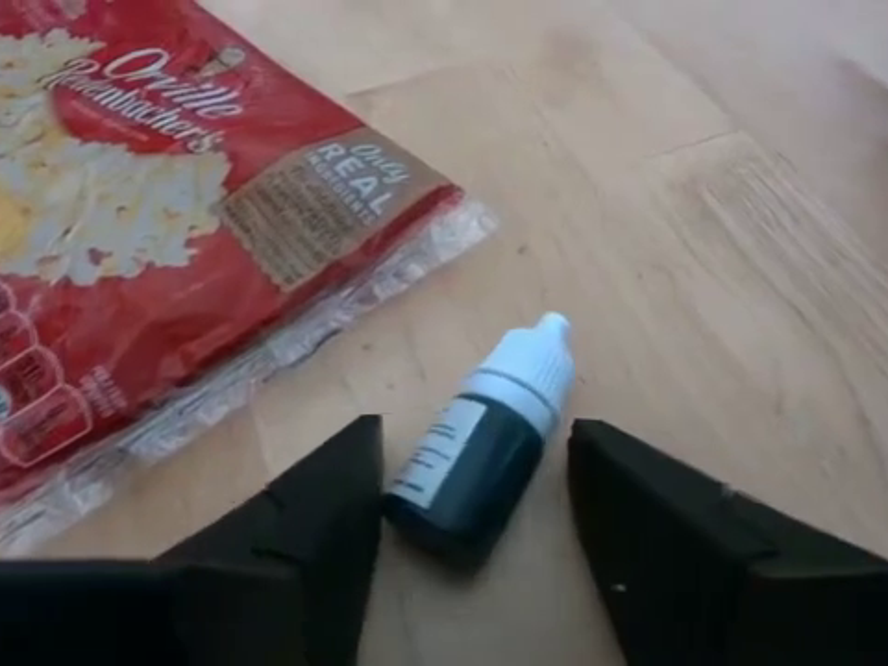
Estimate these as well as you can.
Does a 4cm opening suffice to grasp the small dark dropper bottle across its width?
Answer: yes
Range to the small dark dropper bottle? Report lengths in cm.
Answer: 9.9
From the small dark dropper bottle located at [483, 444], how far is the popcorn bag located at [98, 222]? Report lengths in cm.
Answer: 9.2
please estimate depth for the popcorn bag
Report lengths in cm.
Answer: 12.6
